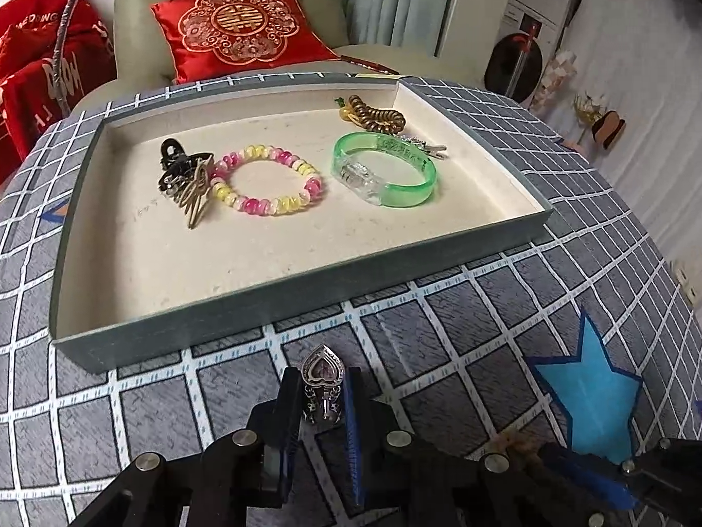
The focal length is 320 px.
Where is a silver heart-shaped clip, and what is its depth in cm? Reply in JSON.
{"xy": [321, 389], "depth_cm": 12.8}
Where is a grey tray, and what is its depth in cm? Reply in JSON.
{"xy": [267, 316], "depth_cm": 13.6}
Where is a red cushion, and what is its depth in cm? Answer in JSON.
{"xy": [238, 29], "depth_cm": 55.2}
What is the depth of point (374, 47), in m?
0.726
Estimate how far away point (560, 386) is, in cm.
13.8
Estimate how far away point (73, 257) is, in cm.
12.4
